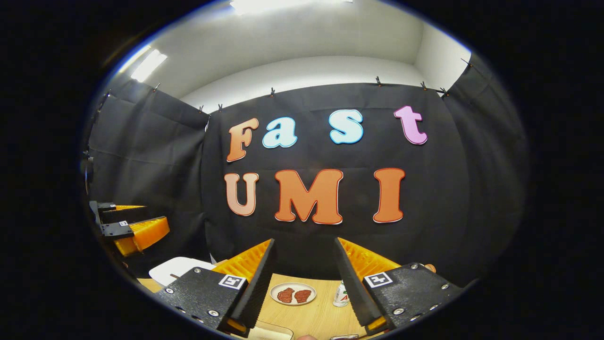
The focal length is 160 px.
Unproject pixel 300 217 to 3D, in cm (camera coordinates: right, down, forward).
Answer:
(-1.6, 25.8, 73.9)

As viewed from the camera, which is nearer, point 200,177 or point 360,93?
point 360,93

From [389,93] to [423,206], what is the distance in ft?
2.582

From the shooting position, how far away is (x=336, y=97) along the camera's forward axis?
808 mm

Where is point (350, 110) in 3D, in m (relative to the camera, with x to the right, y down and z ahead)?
(0.268, -0.410, 0.767)

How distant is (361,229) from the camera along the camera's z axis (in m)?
0.647

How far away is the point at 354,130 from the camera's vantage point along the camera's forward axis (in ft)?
2.429

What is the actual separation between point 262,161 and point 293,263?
69.4 centimetres

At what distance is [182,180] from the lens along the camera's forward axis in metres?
0.903

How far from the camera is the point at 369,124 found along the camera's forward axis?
72.5cm

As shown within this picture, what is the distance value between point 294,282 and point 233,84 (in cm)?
220.1

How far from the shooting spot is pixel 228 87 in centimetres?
141.9

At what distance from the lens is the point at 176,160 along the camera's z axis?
87.4 centimetres

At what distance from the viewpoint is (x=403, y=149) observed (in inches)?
25.65

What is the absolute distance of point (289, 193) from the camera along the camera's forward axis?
774 millimetres

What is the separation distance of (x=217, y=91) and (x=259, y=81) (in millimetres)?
732

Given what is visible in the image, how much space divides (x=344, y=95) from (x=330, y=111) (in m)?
0.167

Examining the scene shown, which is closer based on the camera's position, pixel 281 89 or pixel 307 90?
pixel 307 90

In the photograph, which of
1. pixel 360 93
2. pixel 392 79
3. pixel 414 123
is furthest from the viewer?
pixel 392 79

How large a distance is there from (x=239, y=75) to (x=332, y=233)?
2214 mm

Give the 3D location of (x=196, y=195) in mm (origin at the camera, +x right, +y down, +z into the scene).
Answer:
(-815, 192, 923)

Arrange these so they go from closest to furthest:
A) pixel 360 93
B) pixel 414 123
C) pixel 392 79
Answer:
pixel 414 123
pixel 360 93
pixel 392 79

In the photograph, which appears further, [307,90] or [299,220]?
[307,90]
